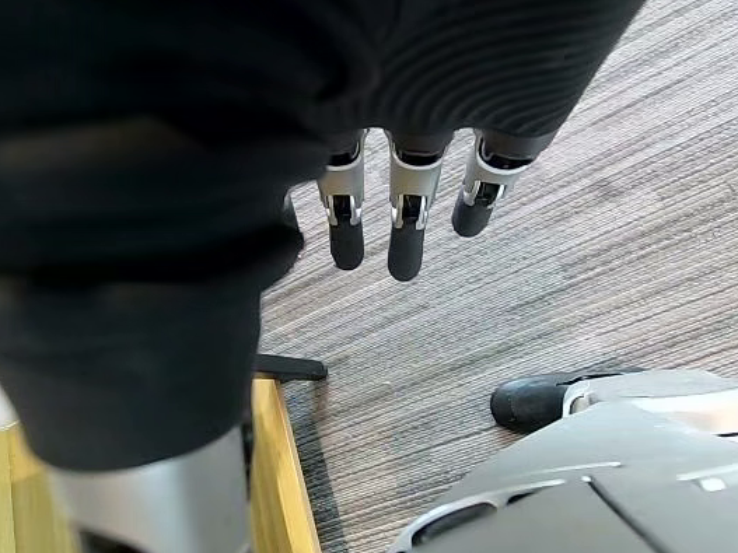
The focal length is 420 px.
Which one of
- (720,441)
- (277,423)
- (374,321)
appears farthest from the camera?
(374,321)

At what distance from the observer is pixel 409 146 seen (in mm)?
105

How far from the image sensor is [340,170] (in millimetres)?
123

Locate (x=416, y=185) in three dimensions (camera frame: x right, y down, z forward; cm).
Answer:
(1.5, -2.9, 13.5)

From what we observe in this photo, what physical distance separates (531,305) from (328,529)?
0.399 meters

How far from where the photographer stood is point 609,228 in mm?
500

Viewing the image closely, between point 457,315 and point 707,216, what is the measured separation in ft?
0.981

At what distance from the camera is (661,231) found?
478mm

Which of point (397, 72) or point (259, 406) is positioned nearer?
point (397, 72)

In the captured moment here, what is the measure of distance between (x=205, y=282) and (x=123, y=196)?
0.040 ft

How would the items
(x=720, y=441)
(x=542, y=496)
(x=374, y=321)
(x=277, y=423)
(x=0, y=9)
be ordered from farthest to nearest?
(x=374, y=321) → (x=277, y=423) → (x=720, y=441) → (x=542, y=496) → (x=0, y=9)

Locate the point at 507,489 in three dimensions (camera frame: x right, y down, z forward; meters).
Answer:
(0.041, 0.063, 0.124)

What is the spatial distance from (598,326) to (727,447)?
393 millimetres

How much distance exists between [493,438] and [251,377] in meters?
0.509

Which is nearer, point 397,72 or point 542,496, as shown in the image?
point 397,72

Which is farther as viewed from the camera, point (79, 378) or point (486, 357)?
point (486, 357)

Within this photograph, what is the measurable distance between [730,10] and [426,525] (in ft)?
2.225

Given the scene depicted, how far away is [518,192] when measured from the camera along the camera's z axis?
0.552 meters

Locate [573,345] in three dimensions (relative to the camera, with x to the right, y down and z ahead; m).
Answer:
(0.239, 0.080, 0.492)

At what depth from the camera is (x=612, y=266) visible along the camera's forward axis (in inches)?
19.35

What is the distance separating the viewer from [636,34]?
1.739 feet

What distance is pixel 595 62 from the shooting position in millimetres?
70

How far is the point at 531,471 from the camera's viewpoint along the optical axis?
0.433 feet
